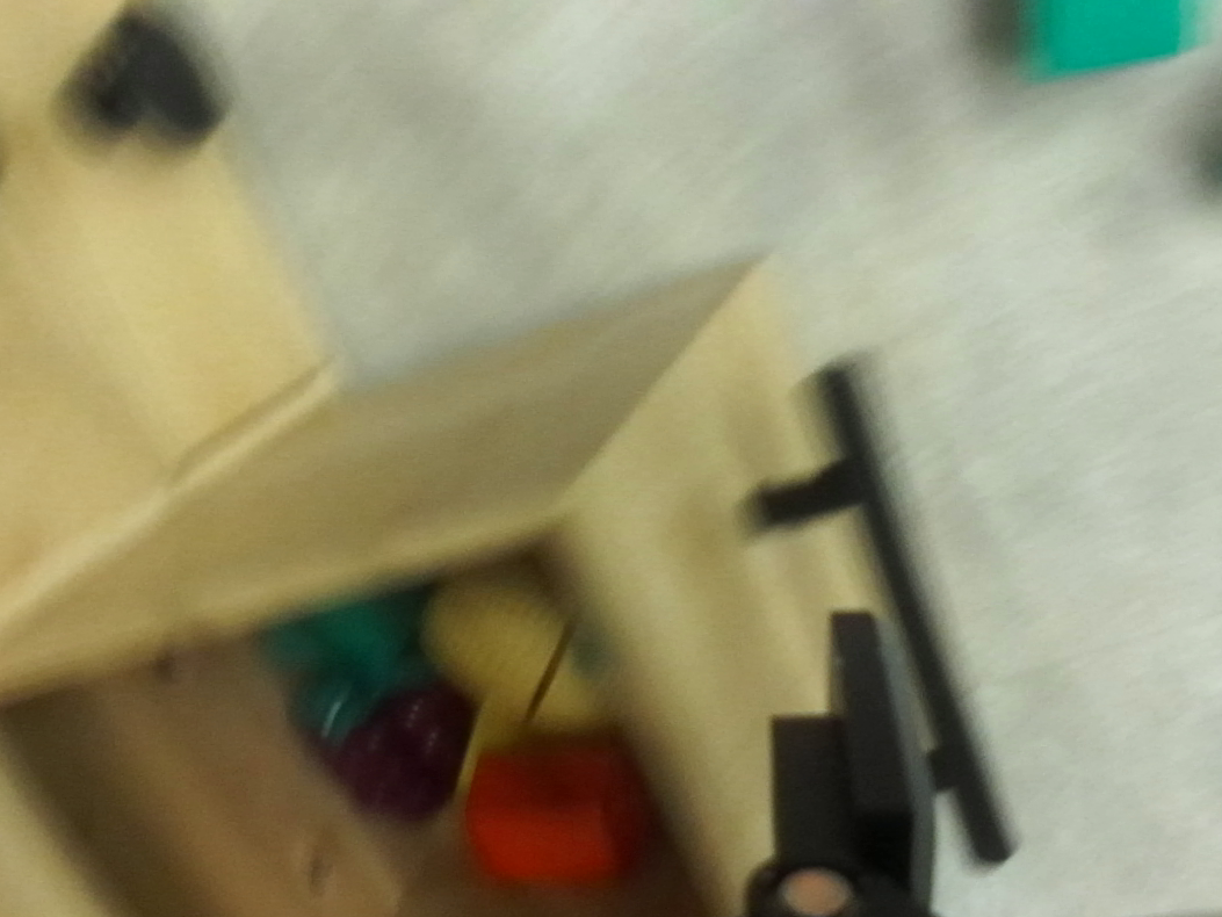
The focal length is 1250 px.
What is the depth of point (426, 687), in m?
0.37
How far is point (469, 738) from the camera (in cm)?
37.1
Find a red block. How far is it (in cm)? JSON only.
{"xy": [559, 798], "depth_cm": 35.4}
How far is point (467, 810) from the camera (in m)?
0.36
